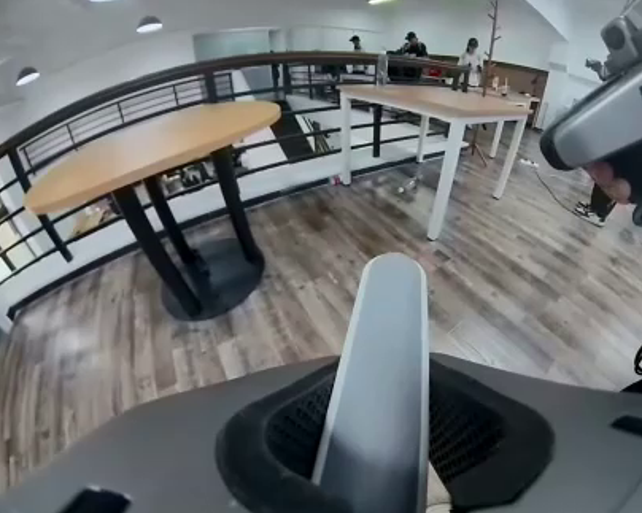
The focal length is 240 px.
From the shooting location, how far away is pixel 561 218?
4.297 feet

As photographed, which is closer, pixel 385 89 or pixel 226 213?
pixel 385 89

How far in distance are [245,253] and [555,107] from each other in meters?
6.37

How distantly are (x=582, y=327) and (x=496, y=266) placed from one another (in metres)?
0.57

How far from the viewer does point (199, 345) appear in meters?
0.99

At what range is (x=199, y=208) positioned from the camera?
1.68 meters

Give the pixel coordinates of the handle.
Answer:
[383, 372]

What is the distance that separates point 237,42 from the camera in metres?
5.08

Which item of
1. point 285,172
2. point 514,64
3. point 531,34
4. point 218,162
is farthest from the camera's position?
point 514,64

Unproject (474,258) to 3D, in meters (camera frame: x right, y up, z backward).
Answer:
(0.855, -0.020, -1.170)

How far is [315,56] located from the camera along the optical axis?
1373 mm

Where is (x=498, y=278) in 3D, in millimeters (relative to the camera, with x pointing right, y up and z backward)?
(914, -135, -1035)

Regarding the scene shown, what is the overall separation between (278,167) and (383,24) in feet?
25.43

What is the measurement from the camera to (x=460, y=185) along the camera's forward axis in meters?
1.79

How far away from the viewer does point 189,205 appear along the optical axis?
68.05 inches

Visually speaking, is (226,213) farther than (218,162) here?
Yes

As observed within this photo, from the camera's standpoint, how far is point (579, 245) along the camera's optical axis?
1.08 metres

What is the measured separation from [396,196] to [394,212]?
0.23 meters
